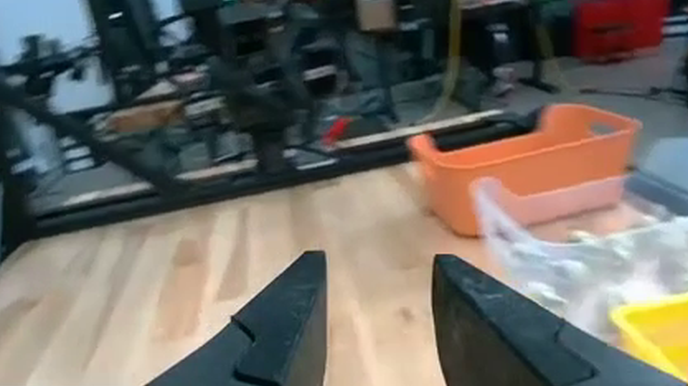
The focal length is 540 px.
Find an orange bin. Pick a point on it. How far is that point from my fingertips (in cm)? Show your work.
Where the fingertips would meet: at (392, 284), depth ≈ 10.9 cm
Orange bin: at (576, 150), depth ≈ 48.8 cm
Ahead = object depth − fingertip depth = 48.8 − 10.9 = 37.9 cm
Right of the fingertips ≈ 20.5 cm
Down from the fingertips ≈ -5.7 cm
Distance = √(ahead² + right² + down²) = √(37.9² + 20.5² + (-5.7)²) = 43.5 cm
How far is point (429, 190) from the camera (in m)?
0.55
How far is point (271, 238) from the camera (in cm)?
60.6
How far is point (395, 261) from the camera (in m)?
0.51
